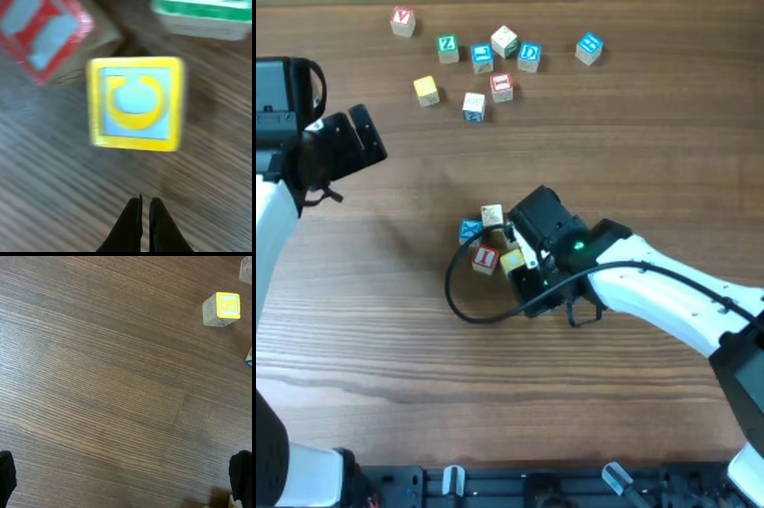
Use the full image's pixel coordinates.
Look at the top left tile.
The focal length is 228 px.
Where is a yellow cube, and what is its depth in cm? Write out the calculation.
Location: (135, 104)
Endpoints: (136, 57), (136, 149)
Span in the image = 149 - 57 = 92 px
Physical span ~ 3.0 cm
Depth = focal length * physical span / span in the image = 228 * 3.0 / 92 = 7.4 cm
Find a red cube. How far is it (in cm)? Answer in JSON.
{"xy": [41, 36], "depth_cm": 7.4}
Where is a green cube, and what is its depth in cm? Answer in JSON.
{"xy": [209, 13], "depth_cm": 6.1}
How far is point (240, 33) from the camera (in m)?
0.073
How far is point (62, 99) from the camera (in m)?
0.110
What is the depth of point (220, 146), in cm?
9.8
